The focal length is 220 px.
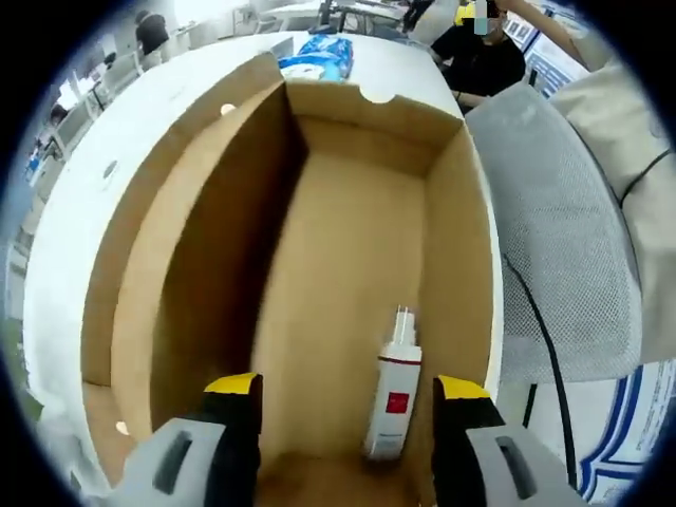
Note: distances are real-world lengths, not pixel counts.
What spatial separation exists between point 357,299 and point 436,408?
0.10 metres

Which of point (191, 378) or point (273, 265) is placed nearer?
point (191, 378)

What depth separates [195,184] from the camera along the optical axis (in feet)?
0.30

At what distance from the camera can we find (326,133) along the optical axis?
17.7 cm

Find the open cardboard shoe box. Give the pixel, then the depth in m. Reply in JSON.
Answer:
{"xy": [360, 243], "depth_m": 0.187}

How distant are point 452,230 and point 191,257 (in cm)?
16.7

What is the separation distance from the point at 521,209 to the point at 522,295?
113 millimetres

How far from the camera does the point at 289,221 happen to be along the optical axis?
0.604 feet

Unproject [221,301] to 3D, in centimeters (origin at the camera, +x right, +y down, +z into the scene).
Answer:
(-8.3, 1.7, 12.9)

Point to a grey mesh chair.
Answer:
(559, 243)

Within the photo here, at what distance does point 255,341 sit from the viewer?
156 millimetres

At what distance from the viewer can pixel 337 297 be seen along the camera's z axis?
0.17 metres

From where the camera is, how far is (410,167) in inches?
8.06

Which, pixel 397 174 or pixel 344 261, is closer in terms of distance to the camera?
pixel 344 261

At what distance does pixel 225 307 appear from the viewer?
0.439 feet

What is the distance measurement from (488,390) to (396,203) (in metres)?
0.18

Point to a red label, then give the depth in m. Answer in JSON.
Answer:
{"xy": [394, 395], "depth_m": 0.132}

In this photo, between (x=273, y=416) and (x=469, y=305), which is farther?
(x=273, y=416)

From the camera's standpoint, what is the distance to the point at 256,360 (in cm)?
15.2

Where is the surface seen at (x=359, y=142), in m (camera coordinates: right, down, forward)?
(0.011, -0.126, 0.183)
